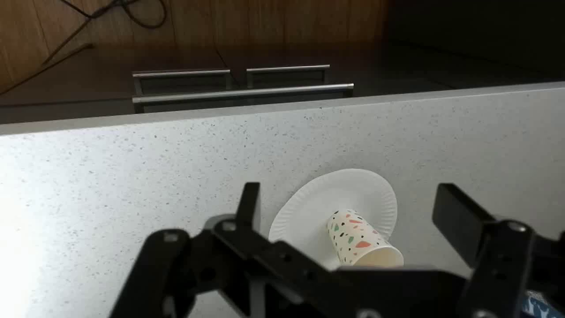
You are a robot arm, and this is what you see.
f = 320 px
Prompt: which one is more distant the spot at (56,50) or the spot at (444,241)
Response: The spot at (56,50).

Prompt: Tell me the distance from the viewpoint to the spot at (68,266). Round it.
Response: 17 in.

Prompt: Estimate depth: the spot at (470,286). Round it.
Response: 3 in.

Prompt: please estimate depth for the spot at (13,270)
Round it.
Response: 16 in.

